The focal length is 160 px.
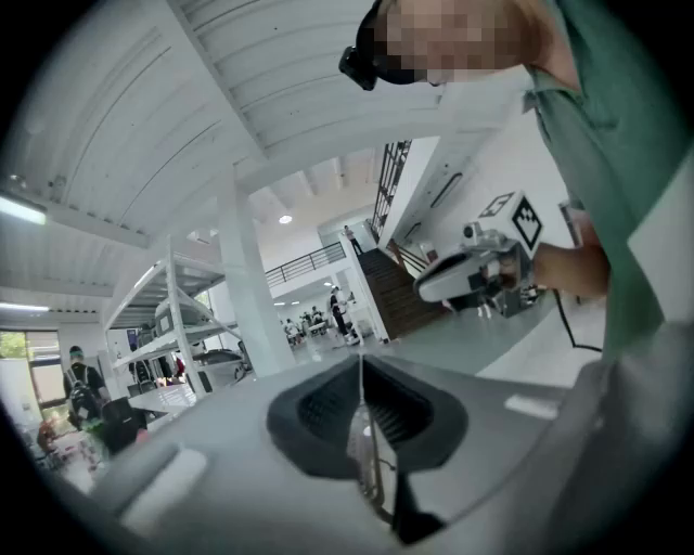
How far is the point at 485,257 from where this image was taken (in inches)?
6.19

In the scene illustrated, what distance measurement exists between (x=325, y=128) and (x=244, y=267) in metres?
1.609

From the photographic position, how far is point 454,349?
1.756 m

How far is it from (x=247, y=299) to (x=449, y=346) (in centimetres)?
237.8

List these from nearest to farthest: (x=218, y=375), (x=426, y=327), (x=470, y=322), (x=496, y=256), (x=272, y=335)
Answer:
1. (x=496, y=256)
2. (x=218, y=375)
3. (x=272, y=335)
4. (x=470, y=322)
5. (x=426, y=327)

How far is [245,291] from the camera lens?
3.674 feet

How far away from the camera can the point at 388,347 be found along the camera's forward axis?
9.508 ft

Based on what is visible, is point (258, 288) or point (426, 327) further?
point (426, 327)

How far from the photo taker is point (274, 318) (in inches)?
56.85

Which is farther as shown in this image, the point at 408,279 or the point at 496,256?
the point at 408,279

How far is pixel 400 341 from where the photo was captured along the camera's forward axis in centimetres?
288.9

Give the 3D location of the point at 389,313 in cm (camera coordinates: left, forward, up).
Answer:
(-87.2, 364.9, -93.8)

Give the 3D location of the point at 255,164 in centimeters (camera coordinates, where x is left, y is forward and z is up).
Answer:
(97.8, 133.0, 110.7)

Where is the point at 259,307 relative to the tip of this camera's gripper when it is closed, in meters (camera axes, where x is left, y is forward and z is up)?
(0.768, 1.115, -0.228)

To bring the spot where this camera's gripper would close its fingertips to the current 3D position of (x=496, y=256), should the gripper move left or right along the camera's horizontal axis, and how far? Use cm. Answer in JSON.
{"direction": "right", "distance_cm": 16.0}

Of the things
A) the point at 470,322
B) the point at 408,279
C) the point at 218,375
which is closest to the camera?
the point at 218,375

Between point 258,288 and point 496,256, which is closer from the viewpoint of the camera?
point 496,256

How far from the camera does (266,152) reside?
1.319 m

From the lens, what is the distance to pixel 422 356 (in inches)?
80.23

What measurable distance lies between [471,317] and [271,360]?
2864mm

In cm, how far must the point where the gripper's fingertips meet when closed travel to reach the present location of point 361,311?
378.3

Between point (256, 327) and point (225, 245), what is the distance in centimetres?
75.0

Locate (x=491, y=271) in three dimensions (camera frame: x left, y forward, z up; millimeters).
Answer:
(-159, 153, 2)

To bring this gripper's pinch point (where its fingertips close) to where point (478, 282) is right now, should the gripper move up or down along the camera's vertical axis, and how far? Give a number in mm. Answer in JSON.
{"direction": "up", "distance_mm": 43}

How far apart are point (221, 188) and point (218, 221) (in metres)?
0.398

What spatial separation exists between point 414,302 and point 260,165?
12.521 ft

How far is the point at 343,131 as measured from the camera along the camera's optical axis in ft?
4.564
